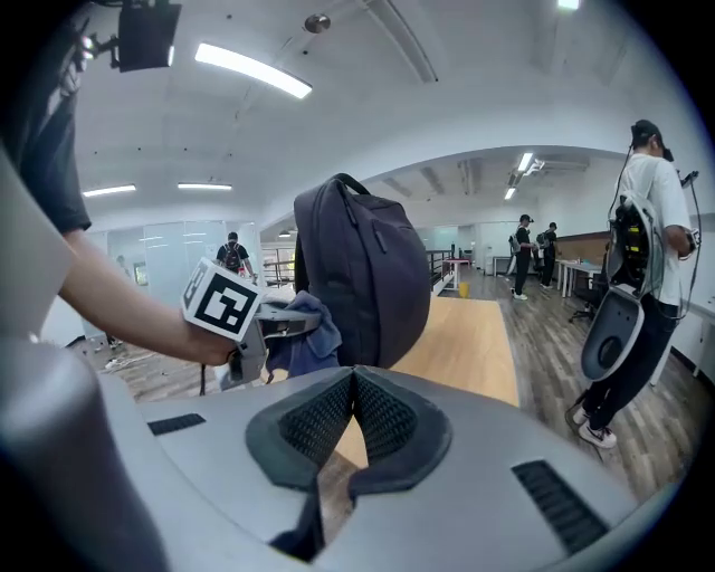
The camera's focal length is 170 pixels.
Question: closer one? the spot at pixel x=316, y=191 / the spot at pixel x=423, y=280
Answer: That would be the spot at pixel x=316, y=191.

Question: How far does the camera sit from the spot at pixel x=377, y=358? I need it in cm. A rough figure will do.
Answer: That's 28 centimeters.

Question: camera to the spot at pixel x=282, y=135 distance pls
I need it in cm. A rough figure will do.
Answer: Around 265 centimeters.

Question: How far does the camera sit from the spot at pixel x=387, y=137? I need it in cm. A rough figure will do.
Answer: Approximately 202 centimeters.

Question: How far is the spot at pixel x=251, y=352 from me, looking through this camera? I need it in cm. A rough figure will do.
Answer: The depth is 18 centimeters.

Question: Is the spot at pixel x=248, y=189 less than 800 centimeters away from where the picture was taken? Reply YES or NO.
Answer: YES

